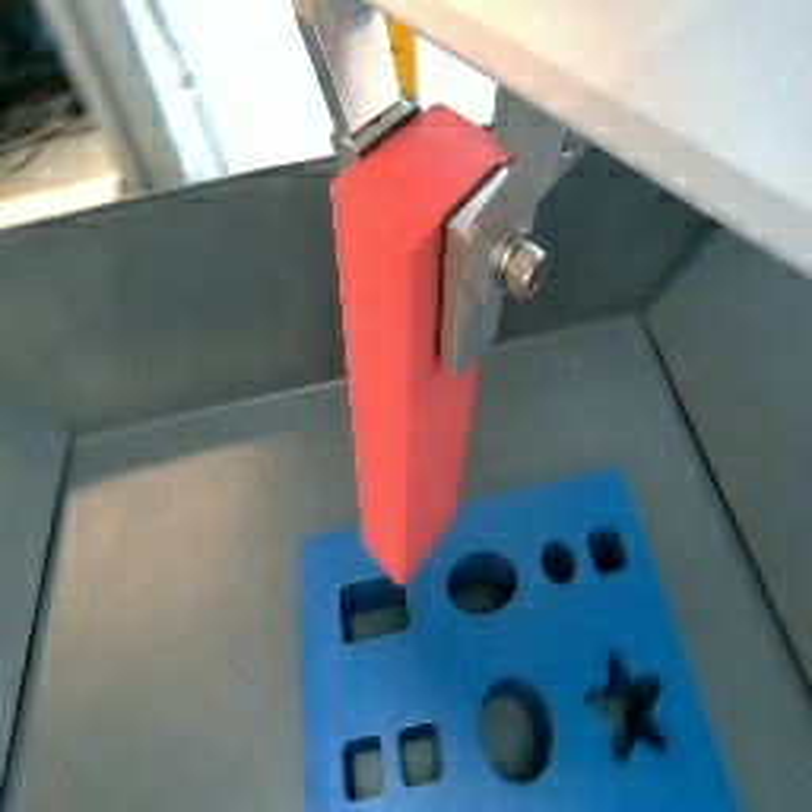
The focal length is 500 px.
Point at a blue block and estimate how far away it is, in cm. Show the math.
Pixel: (585, 604)
Endpoints: (304, 653), (678, 641)
Apparent size = √((678 - 304)² + (653 - 641)²) = 374 px
Physical size ≈ 22.8 cm
Depth = focal length × physical size / apparent size = 500 × 22.8 / 374 = 30.5 cm
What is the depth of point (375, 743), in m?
0.302
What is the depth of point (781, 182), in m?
0.060
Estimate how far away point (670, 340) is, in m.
0.434
